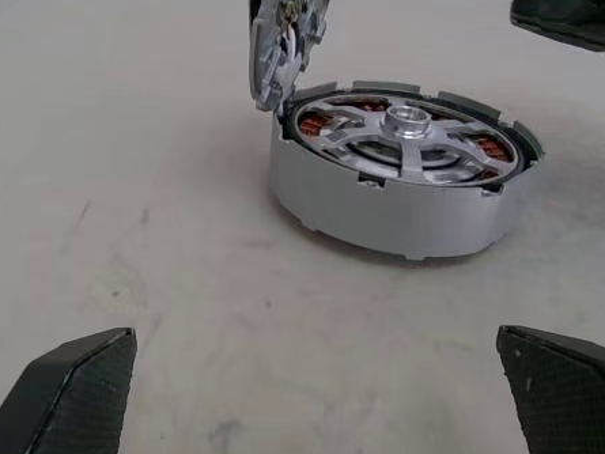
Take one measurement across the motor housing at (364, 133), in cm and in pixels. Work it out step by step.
True span ≈ 10.6 cm
Edges: (249, 35), (493, 242)
Apparent span = √((493 - 249)² + (242 - 35)²) = 320 px
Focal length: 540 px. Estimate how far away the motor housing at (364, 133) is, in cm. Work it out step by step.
Distance from the camera = focal length · true span / apparent span = 540 · 10.6 / 320 = 17.9 cm
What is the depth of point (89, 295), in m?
0.15
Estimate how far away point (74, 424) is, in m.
0.07
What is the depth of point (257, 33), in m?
0.17
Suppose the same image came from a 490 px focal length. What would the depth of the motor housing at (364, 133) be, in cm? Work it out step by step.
Distance from the camera = focal length · true span / apparent span = 490 · 10.6 / 320 = 16.2 cm
